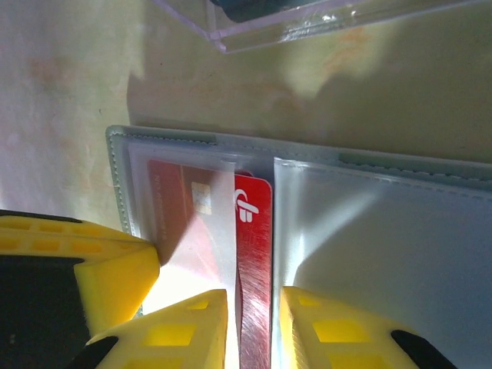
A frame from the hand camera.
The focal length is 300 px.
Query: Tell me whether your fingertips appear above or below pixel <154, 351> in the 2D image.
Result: above
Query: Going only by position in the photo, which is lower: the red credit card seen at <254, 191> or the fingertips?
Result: the fingertips
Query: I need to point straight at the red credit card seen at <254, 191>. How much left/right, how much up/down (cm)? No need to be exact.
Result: 0 cm to the right, then 3 cm up
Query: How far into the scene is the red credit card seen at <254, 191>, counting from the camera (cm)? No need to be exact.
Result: 9 cm
